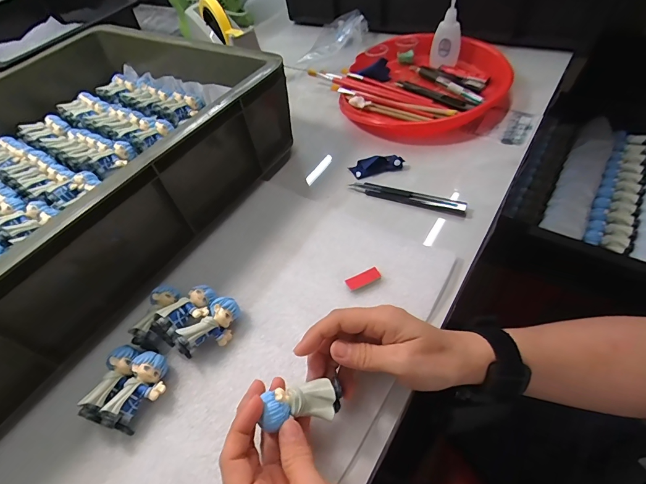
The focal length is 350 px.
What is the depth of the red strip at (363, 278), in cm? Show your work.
Opposite edges: (347, 287), (379, 271)
Actual size ≈ 3.6 cm
Size in pixels = √((379 − 347)² + (287 − 271)²) = 36 px
Depth = focal length × actual size / size in pixels = 350 × 3.6 / 36 = 35.0 cm
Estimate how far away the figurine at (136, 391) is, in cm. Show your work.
Opposite edges: (160, 354), (111, 428)
Actual size ≈ 7.6 cm
Size in pixels = √((160 − 111)² + (428 − 354)²) = 89 px
Depth = focal length × actual size / size in pixels = 350 × 7.6 / 89 = 29.9 cm
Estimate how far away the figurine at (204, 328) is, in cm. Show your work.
Opposite edges: (180, 352), (238, 305)
Actual size ≈ 7.0 cm
Size in pixels = √((238 − 180)² + (352 − 305)²) = 75 px
Depth = focal length × actual size / size in pixels = 350 × 7.0 / 75 = 32.7 cm
